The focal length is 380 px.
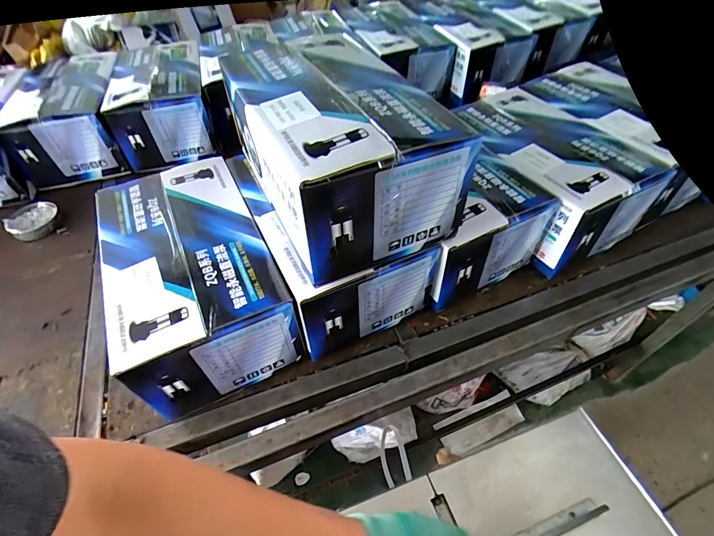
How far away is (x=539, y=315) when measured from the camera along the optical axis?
0.692 metres

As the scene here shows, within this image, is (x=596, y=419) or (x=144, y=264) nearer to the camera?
(x=144, y=264)

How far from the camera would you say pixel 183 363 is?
0.496 meters

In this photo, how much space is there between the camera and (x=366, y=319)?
0.621 metres

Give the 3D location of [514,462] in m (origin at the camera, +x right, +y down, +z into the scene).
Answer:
(0.236, 0.291, 0.564)

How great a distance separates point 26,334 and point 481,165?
35.61 inches

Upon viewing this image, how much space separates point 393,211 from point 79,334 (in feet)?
2.053

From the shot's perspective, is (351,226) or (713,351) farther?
(713,351)

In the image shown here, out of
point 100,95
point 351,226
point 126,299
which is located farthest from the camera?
point 100,95

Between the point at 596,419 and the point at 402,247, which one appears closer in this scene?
the point at 402,247

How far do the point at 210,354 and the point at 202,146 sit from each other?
0.672 m

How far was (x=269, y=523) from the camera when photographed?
34.6 cm

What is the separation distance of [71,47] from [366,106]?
213.9 centimetres

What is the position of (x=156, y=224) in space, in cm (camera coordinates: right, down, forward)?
(-32.7, -7.1, 61.5)

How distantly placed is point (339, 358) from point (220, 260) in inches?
10.12

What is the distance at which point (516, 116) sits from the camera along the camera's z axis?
0.848 m

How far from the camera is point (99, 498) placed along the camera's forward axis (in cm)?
29.7

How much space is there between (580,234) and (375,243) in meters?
0.395

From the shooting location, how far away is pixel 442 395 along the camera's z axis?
48.27 inches

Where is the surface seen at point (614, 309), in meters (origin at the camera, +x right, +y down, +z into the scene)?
(0.471, 0.077, 0.692)

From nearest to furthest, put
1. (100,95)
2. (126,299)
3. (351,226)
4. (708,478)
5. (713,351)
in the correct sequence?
(351,226), (126,299), (100,95), (708,478), (713,351)

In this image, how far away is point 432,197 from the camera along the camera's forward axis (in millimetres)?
490

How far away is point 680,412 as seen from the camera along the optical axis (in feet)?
4.251
